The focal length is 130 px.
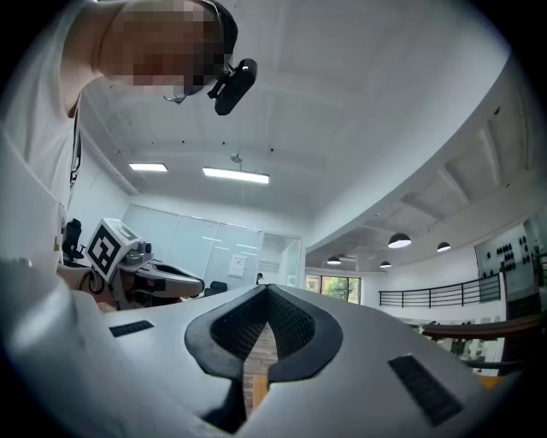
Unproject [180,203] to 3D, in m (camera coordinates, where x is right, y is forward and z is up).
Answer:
(-2.442, 2.966, 0.419)

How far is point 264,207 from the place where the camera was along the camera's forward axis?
3257 millimetres

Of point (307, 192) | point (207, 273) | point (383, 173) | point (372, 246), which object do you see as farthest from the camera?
point (372, 246)

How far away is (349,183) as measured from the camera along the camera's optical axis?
1.743m

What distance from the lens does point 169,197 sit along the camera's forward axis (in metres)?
2.981

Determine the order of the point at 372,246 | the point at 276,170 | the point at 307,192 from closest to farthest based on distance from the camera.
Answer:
the point at 276,170
the point at 307,192
the point at 372,246

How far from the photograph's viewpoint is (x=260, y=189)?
341.3 cm

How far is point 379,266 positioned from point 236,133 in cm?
761.9

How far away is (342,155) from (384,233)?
14.870ft

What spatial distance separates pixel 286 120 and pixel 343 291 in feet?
25.046

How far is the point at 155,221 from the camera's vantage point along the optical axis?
2.643m

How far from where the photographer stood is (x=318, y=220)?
2769 mm

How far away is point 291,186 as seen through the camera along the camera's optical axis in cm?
321.6

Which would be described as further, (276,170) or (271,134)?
(276,170)

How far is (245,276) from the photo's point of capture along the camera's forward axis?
2.554m

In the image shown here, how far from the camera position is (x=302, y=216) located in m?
3.289

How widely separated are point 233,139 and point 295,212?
2.226 metres

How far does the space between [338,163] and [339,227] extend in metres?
1.144

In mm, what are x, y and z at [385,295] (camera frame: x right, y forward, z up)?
(5990, 5052, -4115)

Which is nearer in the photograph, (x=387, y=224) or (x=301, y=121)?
(x=301, y=121)

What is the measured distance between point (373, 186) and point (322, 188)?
152.3cm

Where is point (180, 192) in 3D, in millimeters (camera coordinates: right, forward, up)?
(-2555, 3080, 722)
